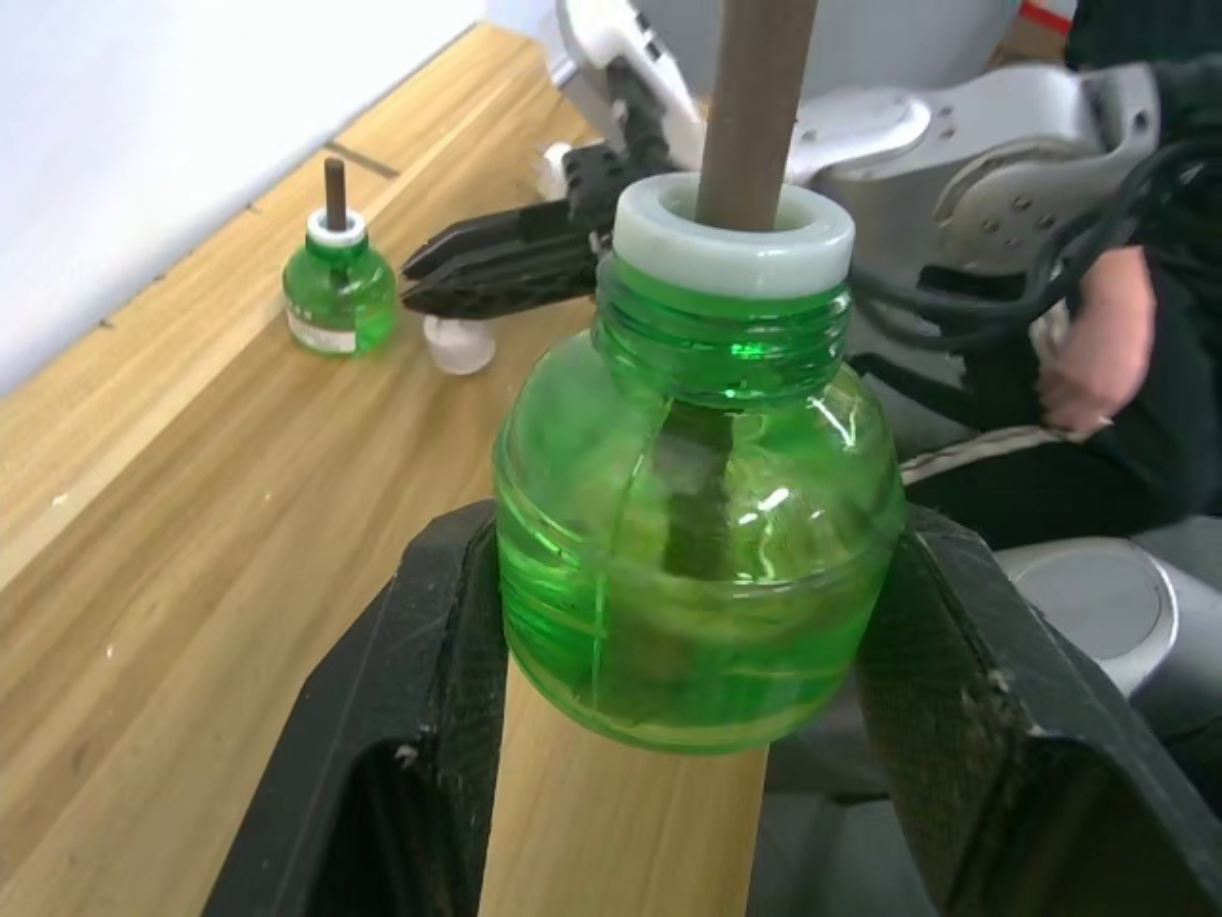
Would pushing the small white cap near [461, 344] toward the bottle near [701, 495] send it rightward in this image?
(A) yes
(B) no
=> (A)
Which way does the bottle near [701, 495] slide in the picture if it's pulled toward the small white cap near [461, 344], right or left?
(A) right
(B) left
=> (B)
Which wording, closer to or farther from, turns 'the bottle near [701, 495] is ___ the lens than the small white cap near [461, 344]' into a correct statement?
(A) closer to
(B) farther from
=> (A)
